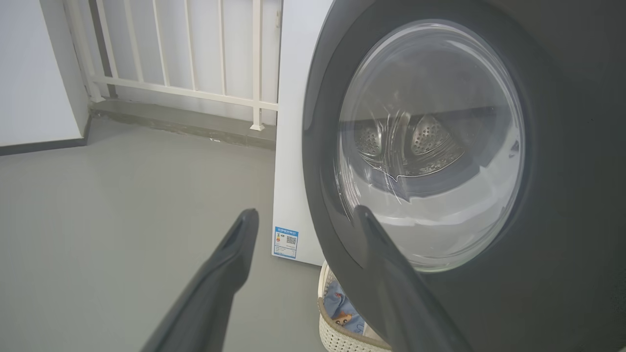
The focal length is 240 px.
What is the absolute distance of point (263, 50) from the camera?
4.016ft

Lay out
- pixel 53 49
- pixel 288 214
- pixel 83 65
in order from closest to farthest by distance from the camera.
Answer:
pixel 288 214
pixel 53 49
pixel 83 65

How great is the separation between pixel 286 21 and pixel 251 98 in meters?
1.017

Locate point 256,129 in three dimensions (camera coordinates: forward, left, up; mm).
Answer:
(1440, 327, 226)

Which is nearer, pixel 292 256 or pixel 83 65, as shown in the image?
pixel 292 256

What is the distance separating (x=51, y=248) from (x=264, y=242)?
2.001 ft

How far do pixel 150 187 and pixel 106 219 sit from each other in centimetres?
21.0

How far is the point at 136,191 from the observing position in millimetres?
937

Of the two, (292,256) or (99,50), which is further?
(99,50)

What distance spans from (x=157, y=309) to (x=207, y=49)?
1.210 metres

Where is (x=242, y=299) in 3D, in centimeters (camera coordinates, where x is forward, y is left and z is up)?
(59.7, 17.1, -32.6)

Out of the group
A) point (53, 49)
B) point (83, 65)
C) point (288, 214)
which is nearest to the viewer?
point (288, 214)

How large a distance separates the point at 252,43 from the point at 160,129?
78.3 cm

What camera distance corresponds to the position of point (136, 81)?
1.433 meters

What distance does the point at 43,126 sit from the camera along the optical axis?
1.049 metres

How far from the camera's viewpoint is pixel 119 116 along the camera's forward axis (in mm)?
1444

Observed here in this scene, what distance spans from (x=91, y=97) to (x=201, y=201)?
1.144 metres

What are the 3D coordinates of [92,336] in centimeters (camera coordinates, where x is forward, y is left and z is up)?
(48.4, 46.1, -35.6)

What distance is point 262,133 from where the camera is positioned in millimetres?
1409

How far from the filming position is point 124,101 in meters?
1.548

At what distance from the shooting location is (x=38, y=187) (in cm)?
89.3

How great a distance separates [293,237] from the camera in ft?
2.142

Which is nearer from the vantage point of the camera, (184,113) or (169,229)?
(169,229)
